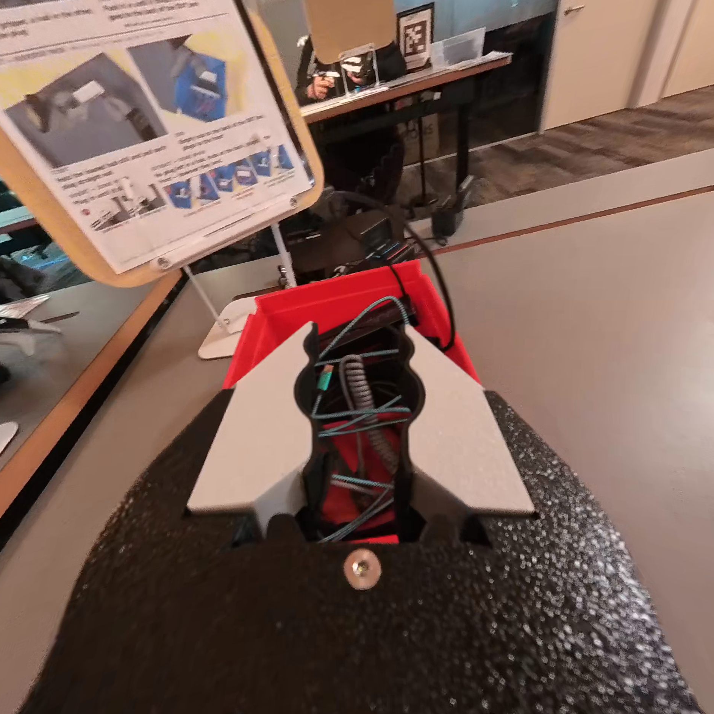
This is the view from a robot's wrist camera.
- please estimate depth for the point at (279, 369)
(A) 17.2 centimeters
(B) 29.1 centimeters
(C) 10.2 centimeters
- C
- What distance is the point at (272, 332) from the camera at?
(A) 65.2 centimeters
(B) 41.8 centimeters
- B
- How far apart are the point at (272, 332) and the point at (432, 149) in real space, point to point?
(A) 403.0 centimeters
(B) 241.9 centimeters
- A
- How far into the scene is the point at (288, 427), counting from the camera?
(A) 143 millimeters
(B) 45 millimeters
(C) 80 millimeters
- C
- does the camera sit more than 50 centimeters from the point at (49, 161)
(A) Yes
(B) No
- B
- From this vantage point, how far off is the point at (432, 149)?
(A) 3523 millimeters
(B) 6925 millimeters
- A
